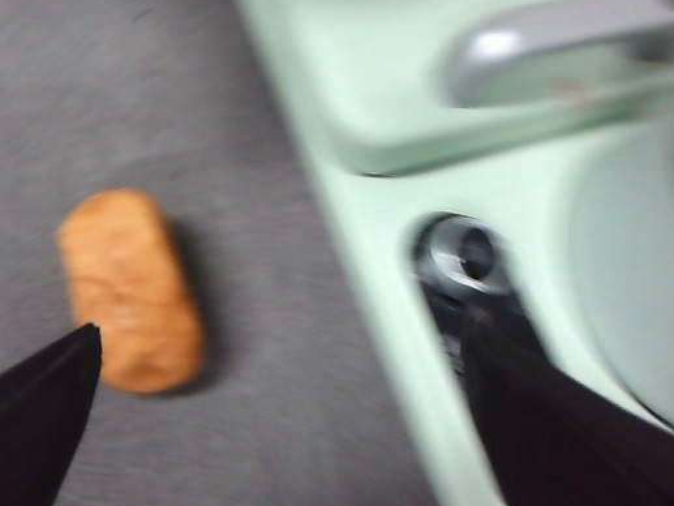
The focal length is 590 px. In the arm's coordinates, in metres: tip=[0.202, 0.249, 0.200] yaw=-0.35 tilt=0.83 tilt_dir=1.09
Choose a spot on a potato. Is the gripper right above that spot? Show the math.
Potato: pixel (129, 287)
Spot straight below the gripper: (224, 420)
Error right in the image ≈ -0.049 m
Error up in the image ≈ 0.051 m
Image right, in the arm's axes = (cos(yaw), sin(yaw)) = (cos(-0.35), sin(-0.35)) = (0.939, -0.343)
Image up, in the arm's axes = (-sin(yaw), cos(yaw)) = (0.343, 0.939)
Move = error right × image right + error up × image up = -0.049 × (0.939, -0.343) + 0.051 × (0.343, 0.939) = (-0.029, 0.065) m
Goal = tip + move = (0.202, 0.249) + (-0.029, 0.065) = (0.173, 0.314) m
Length of the move = √((-0.029)² + 0.065²) = 0.071 m
Lined up (within 0.02 m)? 0.071 ≥ 0.02, so no
